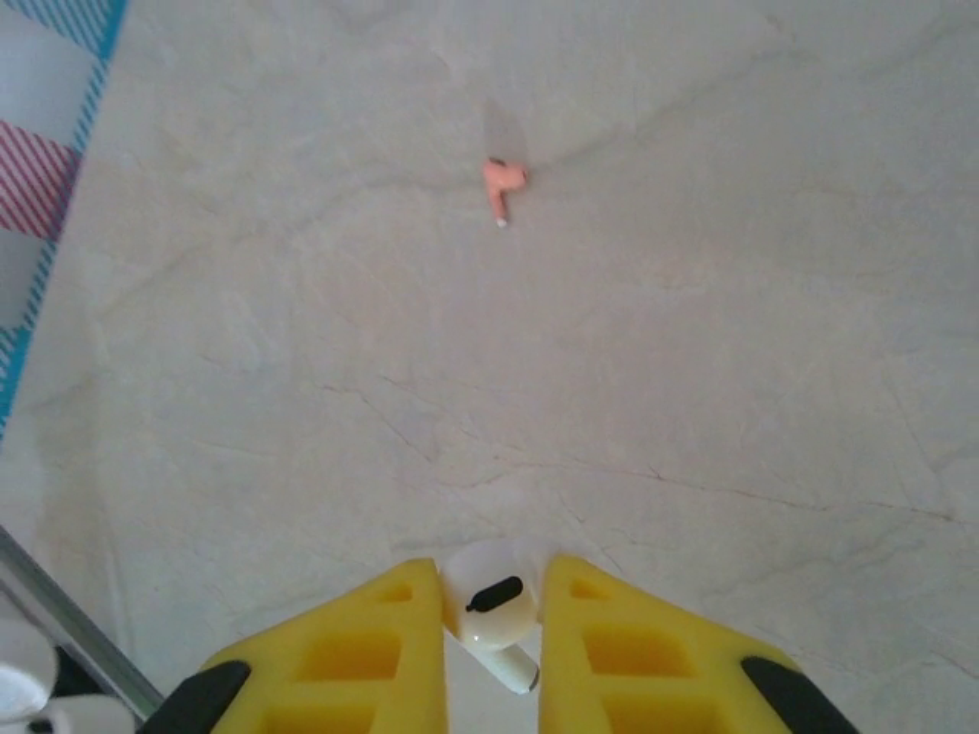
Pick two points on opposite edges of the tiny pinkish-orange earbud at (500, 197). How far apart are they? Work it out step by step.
Actual size ≈ 2.9 cm
Edge pixels: (497, 221), (507, 161)
Size in the image = sqrt((507 - 497)^2 + (221 - 161)^2) = 61 px
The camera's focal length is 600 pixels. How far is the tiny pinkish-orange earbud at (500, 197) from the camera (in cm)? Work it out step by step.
Distance from the camera = focal length * actual size / size in the image = 600 * 2.9 / 61 = 28.5 cm
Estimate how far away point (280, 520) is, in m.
0.349
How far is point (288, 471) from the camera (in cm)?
35.0
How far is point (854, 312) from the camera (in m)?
0.220
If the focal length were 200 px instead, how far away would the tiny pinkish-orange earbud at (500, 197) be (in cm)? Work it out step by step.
Distance from the camera = focal length * actual size / size in the image = 200 * 2.9 / 61 = 9.5 cm
